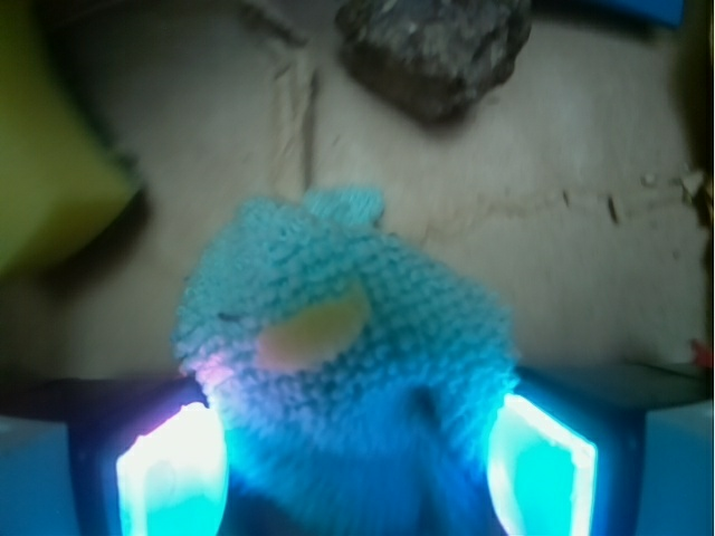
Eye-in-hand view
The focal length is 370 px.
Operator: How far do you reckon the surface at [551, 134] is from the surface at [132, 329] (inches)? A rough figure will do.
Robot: 5 inches
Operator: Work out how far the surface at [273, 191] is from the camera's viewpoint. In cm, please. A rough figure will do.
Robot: 9 centimetres
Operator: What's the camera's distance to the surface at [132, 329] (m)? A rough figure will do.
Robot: 0.09 metres
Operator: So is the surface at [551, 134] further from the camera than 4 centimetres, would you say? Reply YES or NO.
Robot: YES
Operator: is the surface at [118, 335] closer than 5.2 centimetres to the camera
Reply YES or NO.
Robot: NO
